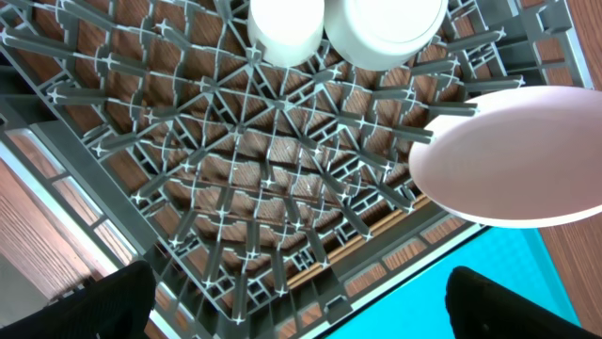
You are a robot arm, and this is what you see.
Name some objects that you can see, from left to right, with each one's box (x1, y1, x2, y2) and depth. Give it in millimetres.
gray plastic dish rack: [0, 0, 593, 338]; 370 mm
white cup: [247, 0, 325, 67]; 242 mm
white cup: [325, 0, 448, 71]; 269 mm
bright blue mat: [329, 228, 579, 339]; 463 mm
pink oval bowl: [409, 87, 602, 228]; 278 mm

